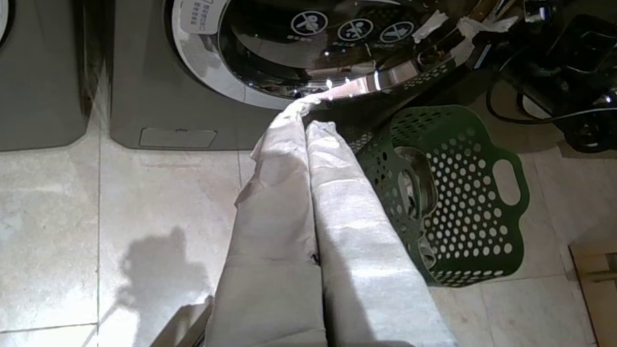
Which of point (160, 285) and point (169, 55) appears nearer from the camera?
point (169, 55)

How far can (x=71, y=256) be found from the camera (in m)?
0.983

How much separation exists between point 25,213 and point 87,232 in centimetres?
14.3

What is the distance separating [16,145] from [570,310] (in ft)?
5.214

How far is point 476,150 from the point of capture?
45.40 inches

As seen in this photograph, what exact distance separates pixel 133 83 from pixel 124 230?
1.327 feet

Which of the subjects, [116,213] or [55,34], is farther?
[116,213]

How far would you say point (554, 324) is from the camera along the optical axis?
144.8cm

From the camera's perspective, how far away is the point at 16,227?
956 millimetres

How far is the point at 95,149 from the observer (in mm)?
1073

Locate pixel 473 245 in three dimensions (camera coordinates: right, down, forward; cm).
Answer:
(39.3, 17.2, 116.3)

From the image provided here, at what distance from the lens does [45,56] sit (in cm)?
64.9

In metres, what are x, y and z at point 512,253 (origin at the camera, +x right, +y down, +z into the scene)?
(0.439, 0.172, 1.057)

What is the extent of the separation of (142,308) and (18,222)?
33.5cm

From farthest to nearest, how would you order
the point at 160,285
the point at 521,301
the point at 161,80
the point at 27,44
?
the point at 521,301 → the point at 160,285 → the point at 161,80 → the point at 27,44

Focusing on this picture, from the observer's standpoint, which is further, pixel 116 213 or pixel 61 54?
pixel 116 213

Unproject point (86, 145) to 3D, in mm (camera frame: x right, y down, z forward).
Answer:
(-540, -68, 1067)

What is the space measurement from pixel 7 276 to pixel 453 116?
108.9cm

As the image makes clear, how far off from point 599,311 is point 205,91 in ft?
4.478

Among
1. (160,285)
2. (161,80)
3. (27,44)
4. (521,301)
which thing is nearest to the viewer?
(27,44)

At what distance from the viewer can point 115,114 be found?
0.910m

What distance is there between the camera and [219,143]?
1.135 metres

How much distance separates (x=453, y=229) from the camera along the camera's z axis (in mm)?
1236
